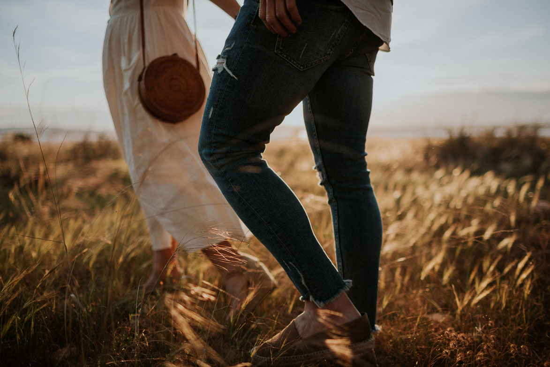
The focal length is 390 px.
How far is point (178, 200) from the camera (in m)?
1.371
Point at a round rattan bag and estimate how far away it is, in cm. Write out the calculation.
Pixel: (171, 88)
Opposite edges: (148, 64), (194, 112)
Size in the image = sqrt((194 - 148)^2 + (112 - 64)^2) = 66 px
True size ≈ 22.2 cm
Depth = focal length * true size / size in the image = 390 * 22.2 / 66 = 131.2 cm
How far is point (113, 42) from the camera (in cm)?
136.3
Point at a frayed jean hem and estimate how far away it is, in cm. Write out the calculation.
Pixel: (331, 299)
Opposite edges: (301, 300), (350, 286)
Size in the image = sqrt((350 - 301)^2 + (300 - 286)^2) = 51 px
True size ≈ 12.3 cm
Depth = focal length * true size / size in the image = 390 * 12.3 / 51 = 94.1 cm
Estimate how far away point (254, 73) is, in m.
0.852
